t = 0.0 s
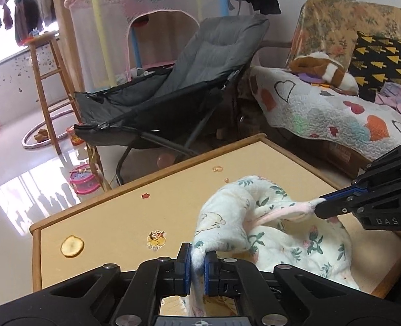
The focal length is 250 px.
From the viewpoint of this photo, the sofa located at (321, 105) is 91.3 cm away.
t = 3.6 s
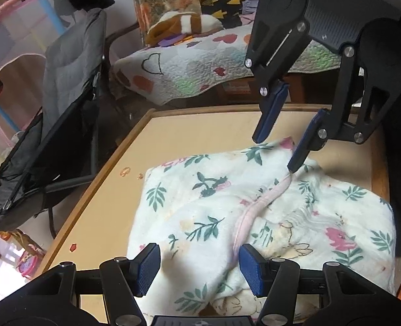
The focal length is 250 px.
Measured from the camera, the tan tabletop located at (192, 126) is 38.9 cm away.
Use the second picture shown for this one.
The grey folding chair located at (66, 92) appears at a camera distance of 92.1 cm.
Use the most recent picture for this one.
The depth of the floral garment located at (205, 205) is 19.7 cm.
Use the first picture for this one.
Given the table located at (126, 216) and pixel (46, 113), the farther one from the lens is pixel (46, 113).
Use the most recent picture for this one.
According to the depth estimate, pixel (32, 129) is 95.5 cm from the camera.
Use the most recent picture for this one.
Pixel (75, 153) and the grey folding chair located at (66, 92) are 38.1 cm apart.
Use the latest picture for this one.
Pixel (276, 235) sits 16.8 cm from the camera.
